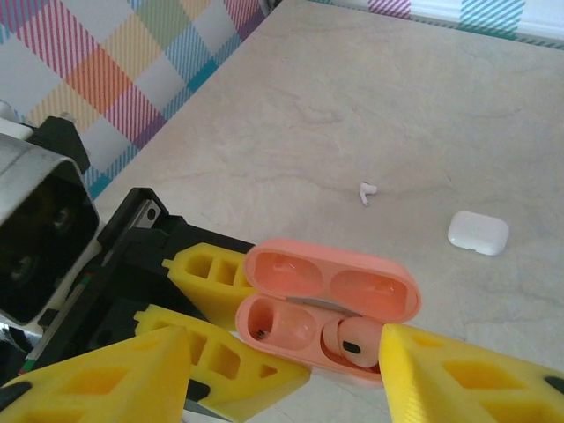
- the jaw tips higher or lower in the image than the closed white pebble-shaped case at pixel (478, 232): lower
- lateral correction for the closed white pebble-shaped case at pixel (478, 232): right
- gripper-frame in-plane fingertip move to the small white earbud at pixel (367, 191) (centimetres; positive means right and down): (+12, +11)
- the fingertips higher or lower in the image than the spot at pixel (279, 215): lower
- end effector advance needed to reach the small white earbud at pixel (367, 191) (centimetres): 37
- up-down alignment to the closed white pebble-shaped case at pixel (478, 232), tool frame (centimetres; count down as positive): +12
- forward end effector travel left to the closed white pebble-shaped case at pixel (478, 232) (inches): 11
